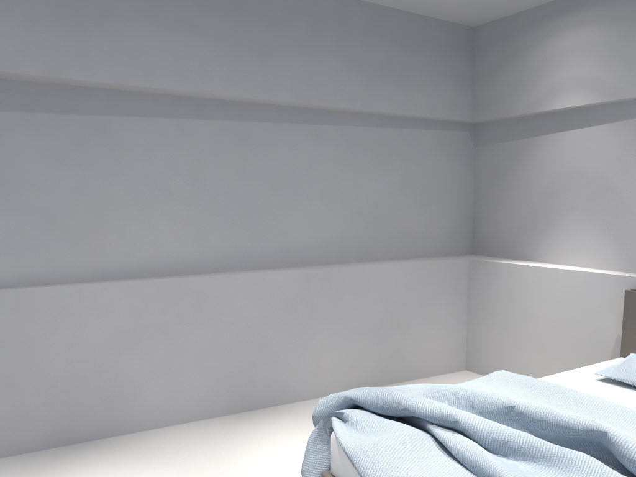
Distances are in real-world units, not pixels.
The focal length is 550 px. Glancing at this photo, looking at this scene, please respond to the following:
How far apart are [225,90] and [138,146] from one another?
620 mm

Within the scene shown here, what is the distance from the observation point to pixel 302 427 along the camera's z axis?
3.33 metres

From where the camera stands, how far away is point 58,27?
9.28ft

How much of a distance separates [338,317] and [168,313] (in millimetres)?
1181

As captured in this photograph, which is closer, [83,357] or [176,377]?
[83,357]

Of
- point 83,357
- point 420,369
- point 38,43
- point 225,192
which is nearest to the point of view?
point 38,43

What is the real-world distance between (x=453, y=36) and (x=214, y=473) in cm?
354

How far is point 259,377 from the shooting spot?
3592mm

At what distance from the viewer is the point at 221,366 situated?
3464 mm

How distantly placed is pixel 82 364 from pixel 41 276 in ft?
1.78

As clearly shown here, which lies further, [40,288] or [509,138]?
[509,138]

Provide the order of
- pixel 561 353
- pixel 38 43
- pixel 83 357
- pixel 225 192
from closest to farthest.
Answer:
pixel 38 43, pixel 83 357, pixel 225 192, pixel 561 353

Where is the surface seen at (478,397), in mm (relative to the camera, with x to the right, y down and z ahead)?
(671, 663, 2300)

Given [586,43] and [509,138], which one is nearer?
[586,43]

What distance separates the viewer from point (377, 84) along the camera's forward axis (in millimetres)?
3947

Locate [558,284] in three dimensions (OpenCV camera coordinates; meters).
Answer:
(1.64, 0.31, 3.77)

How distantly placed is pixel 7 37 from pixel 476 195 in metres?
3.50

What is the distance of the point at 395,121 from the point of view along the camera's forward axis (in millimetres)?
4186

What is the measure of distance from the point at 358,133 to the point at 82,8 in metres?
1.96

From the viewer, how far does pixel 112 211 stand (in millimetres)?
3186

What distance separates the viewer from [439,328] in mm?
4269

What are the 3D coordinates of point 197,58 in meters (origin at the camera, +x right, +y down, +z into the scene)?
(-0.71, -1.05, 3.23)

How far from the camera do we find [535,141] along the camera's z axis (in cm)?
411
